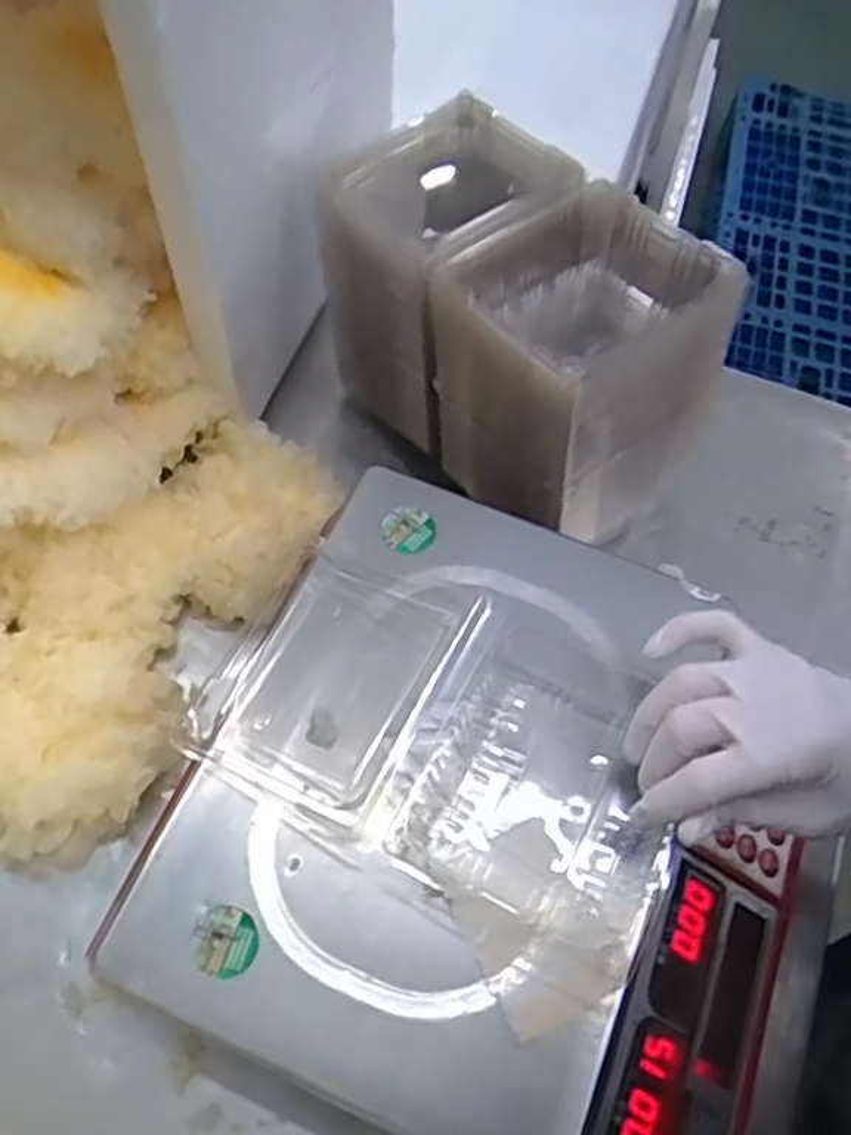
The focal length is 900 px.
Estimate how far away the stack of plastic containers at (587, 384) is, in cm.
53.4
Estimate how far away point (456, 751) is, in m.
0.427
